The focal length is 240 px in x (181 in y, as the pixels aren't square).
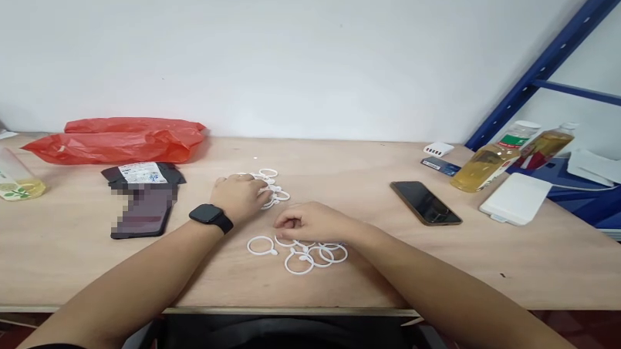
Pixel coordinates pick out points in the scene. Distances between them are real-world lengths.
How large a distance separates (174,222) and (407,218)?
1.461 ft

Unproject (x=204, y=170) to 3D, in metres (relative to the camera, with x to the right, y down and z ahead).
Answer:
(-0.259, -0.012, 0.548)

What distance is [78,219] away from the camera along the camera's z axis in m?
0.374

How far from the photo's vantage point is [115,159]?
495 mm

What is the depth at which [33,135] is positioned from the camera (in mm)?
600

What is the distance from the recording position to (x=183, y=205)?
1.442 ft

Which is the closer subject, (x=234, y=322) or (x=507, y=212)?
(x=234, y=322)

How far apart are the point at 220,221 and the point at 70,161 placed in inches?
19.36

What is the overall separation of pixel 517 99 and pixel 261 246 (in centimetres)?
84.1

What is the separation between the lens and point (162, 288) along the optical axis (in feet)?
0.829

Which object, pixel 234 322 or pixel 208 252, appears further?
pixel 234 322

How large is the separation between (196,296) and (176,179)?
0.330 meters

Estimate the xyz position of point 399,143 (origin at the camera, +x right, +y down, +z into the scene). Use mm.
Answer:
(270, -124, 809)

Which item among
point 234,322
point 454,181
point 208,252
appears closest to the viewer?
point 208,252

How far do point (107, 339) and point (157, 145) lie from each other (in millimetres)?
480

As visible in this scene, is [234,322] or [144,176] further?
[144,176]

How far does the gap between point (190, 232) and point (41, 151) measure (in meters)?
0.531

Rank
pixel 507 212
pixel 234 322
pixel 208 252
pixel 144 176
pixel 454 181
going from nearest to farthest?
pixel 208 252 → pixel 234 322 → pixel 144 176 → pixel 507 212 → pixel 454 181

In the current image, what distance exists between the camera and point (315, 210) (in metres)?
0.376

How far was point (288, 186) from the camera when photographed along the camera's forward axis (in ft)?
1.762

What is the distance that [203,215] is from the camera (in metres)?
0.334

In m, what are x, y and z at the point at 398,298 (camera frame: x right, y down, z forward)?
(0.114, 0.220, 0.330)

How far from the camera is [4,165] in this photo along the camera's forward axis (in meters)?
0.352
